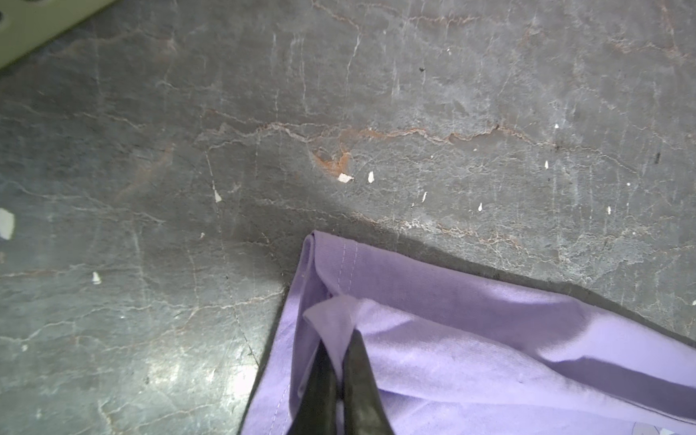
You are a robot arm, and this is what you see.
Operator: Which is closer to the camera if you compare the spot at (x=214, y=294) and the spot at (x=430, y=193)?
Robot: The spot at (x=214, y=294).
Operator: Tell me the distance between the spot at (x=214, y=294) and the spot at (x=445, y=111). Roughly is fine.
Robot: 14 cm.
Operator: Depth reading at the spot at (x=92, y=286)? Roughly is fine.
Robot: 11 cm.
